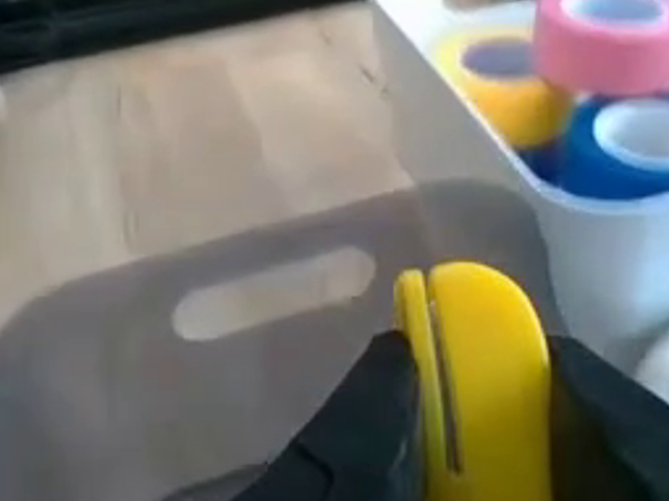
### The spot at 373,447 — depth?
roughly 75 millimeters

### Who's farther from the camera here, the spot at 156,308 or the spot at 140,219?
the spot at 140,219

### What's the straight distance from the spot at 74,394 over to the spot at 156,308?
roughly 30 millimeters

### The spot at 242,80 vs the spot at 74,394, which is nearer the lens?
the spot at 74,394

